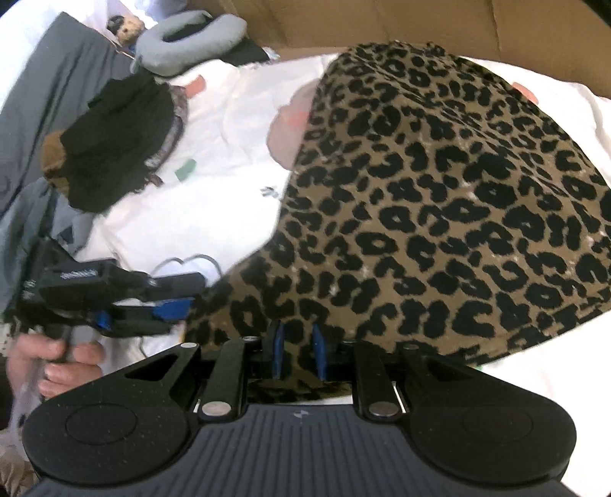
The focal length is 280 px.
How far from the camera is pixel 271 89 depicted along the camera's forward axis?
391 millimetres

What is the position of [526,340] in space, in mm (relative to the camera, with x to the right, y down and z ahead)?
(138, 52, 125)

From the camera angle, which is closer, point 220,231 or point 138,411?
point 138,411

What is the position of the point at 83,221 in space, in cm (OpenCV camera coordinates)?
(-41.3, -6.5, 42.1)

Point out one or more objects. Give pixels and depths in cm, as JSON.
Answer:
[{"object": "black garment", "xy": [118, 141], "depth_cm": 38.6}, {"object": "leopard cloth", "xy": [438, 206], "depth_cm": 18.2}, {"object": "white sheet", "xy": [214, 152], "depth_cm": 36.6}, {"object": "grey neck pillow", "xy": [187, 38], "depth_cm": 47.5}]

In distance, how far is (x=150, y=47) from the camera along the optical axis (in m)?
0.48

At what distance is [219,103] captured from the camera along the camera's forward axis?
44.4 centimetres

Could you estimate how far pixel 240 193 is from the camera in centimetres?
29.6

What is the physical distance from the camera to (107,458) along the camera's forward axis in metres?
0.03

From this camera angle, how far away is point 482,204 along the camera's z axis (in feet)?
0.55

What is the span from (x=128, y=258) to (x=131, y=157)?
0.21m

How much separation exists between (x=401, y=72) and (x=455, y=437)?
1.009 ft

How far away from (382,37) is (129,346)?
1.972 ft

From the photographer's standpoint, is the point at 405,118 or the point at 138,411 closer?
the point at 138,411

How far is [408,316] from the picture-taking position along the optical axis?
0.537 ft

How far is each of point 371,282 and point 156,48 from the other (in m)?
0.71

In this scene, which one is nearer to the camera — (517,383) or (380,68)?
(517,383)

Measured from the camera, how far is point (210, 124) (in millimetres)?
415
